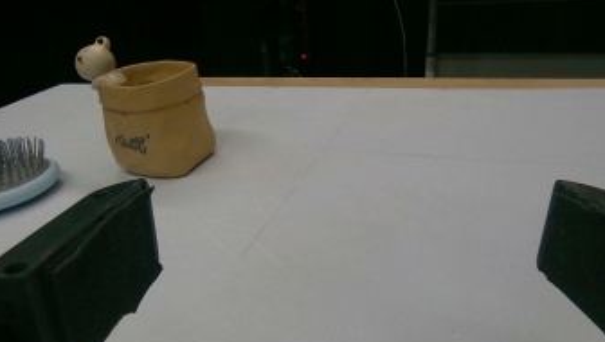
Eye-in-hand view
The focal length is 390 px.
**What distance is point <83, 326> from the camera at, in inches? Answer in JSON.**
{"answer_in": 2.6}

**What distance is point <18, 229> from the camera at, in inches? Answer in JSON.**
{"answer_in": 10.9}

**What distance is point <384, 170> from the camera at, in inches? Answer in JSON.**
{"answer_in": 11.2}

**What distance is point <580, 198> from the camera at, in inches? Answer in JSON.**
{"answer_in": 3.0}

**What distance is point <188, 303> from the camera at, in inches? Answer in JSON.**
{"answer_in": 7.7}

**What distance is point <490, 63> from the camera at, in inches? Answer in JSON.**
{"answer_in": 61.5}

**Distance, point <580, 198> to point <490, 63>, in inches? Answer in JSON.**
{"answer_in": 67.0}

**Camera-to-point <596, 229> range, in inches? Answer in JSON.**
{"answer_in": 2.9}

